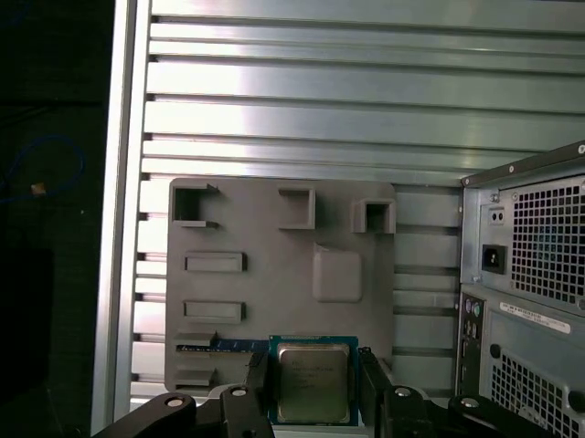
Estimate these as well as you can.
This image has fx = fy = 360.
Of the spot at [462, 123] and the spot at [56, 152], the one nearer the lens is the spot at [462, 123].
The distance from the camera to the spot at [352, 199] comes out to 35 centimeters.
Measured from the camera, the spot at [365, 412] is 13 centimeters away.
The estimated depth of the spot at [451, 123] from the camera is 35 centimeters.
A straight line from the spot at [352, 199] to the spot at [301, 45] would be 16 centimeters long.
